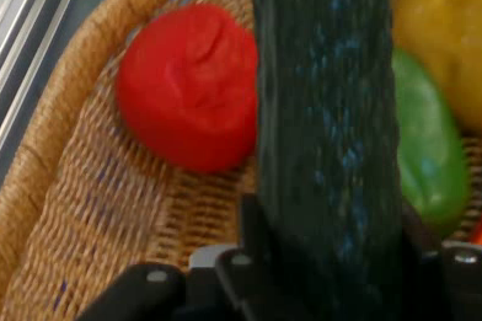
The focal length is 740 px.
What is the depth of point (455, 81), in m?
0.320
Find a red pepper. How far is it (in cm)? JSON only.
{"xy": [187, 76], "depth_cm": 33.1}
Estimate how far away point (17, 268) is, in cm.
31.7
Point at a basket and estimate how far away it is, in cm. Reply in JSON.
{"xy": [89, 206], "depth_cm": 35.4}
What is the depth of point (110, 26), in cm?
35.9
